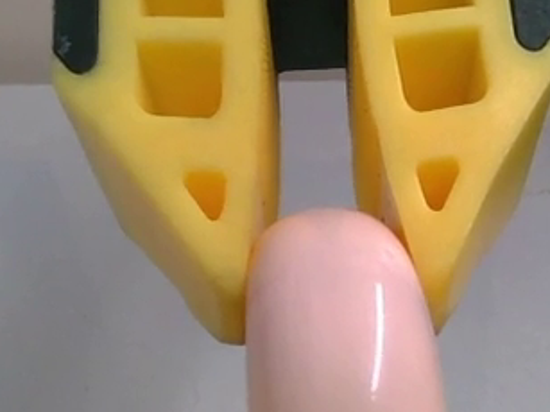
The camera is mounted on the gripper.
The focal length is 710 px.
The point at [83, 63] is less than 50 mm from camera, true?

No

Report the depth value at the point at [540, 9].

Approximately 87 mm.

How far does the camera sit from the point at [507, 351]?

Estimated at 358 mm.

Range to the point at [264, 86]?

Somewhere near 90 mm.

How far off is the point at [72, 169] from whoever took this picture?

Approximately 575 mm.

Need to know the nearer one: the point at [239, 192] or the point at [149, 398].

The point at [239, 192] is closest.

